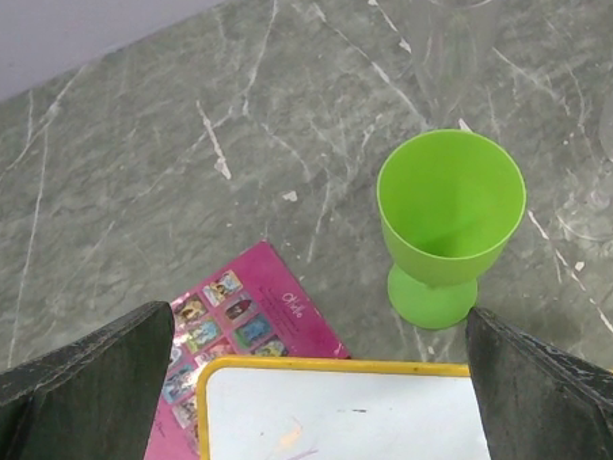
Q: To set a cup at the far left of the pair in the image, next to which object should it go, the green cup or the pink booklet? Answer in JSON.
A: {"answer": "the pink booklet"}
Q: If the green cup tows the pink booklet behind it, which way is the pair heading in the image, right or left? Answer in JSON.
A: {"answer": "right"}
